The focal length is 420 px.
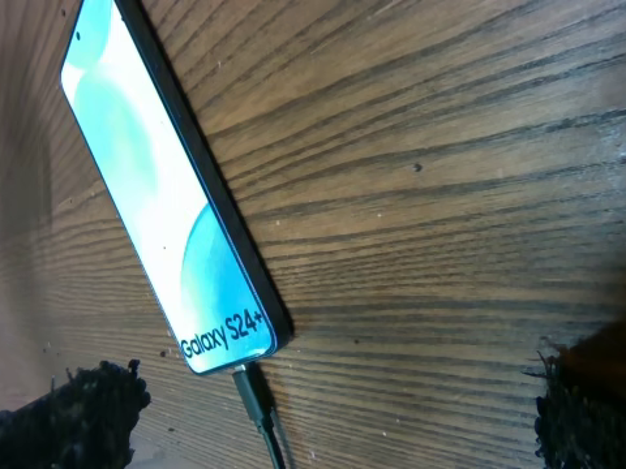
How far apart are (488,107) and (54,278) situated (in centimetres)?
33.3

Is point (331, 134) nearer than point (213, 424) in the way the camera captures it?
Yes

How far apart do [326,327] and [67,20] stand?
18.8cm

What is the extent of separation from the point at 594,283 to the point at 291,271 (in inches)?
3.53

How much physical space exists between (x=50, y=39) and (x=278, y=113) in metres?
0.165

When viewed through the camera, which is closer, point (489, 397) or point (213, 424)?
point (489, 397)

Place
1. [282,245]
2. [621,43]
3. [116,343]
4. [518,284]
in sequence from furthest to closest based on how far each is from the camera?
[116,343]
[282,245]
[518,284]
[621,43]

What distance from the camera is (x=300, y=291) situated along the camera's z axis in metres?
0.144

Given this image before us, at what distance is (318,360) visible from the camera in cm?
14.7

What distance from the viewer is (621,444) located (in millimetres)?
67

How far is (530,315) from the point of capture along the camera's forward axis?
93mm

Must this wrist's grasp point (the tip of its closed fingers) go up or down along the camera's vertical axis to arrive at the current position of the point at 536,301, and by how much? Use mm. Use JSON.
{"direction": "up", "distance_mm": 19}

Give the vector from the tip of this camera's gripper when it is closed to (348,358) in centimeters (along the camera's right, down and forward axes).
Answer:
(0.4, 0.6, 4.2)

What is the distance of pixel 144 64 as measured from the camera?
156 millimetres

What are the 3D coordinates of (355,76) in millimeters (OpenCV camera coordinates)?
(11, -41, 108)

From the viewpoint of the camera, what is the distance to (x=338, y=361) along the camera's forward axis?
0.460 ft

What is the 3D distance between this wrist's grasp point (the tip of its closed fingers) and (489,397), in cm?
4.0

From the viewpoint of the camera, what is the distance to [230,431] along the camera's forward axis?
204 mm

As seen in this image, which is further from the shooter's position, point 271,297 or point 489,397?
point 271,297

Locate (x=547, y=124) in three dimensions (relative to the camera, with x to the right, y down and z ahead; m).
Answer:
(0.047, -0.022, 0.081)

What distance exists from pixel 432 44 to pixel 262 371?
0.134 meters

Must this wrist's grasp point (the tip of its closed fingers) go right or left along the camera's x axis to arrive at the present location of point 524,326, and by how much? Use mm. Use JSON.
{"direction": "right", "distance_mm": 42}

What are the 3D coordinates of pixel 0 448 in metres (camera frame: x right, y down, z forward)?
(-0.043, 0.030, 0.062)

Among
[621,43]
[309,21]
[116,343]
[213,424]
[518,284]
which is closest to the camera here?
[621,43]

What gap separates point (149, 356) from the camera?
245 mm

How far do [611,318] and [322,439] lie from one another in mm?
112

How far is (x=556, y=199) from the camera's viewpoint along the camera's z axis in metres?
0.083
